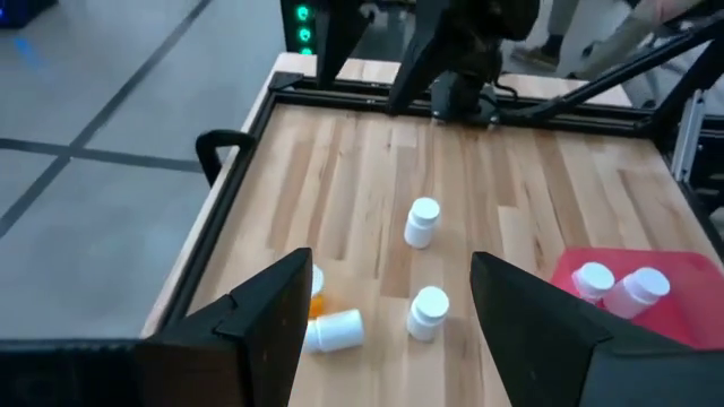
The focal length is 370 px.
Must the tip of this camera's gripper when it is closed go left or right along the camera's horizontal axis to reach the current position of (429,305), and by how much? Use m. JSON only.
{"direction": "right", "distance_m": 0.060}

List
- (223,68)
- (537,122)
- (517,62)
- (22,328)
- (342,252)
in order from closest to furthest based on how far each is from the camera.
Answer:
(342,252), (537,122), (22,328), (223,68), (517,62)

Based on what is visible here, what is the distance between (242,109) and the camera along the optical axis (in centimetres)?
204.6

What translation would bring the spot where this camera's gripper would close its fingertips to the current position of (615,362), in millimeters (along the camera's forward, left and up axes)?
(-55, -28, -4)

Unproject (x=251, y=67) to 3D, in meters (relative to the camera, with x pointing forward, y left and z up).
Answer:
(2.315, 0.714, 0.886)

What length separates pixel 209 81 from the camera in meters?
2.200

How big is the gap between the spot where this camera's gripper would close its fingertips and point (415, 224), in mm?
383

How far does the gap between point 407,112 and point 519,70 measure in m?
2.090

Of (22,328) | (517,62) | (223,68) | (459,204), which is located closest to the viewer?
(459,204)

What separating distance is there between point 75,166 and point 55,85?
78.5 cm

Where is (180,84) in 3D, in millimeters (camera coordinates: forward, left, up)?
(2173, 1098, 733)

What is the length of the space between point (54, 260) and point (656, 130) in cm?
194.4

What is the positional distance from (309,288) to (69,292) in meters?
1.674

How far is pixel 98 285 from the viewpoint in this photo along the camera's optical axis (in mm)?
1365

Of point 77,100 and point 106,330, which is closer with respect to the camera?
point 106,330

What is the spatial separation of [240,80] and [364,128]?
5.973 feet

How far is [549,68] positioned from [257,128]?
2422mm

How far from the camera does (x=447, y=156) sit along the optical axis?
645mm

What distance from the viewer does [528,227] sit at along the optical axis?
1.819 ft

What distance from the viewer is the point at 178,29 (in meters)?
2.587

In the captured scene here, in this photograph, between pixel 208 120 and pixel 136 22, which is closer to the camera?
pixel 208 120

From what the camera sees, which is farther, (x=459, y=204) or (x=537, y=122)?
(x=537, y=122)

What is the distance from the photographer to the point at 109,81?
217.3 cm

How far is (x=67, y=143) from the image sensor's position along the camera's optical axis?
1.836m

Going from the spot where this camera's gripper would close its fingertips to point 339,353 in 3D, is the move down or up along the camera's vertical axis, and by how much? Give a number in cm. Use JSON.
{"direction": "down", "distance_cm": 15.3}

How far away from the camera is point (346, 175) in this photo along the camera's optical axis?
607 mm

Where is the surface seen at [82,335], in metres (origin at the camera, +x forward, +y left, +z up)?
(1.252, 0.975, -0.444)
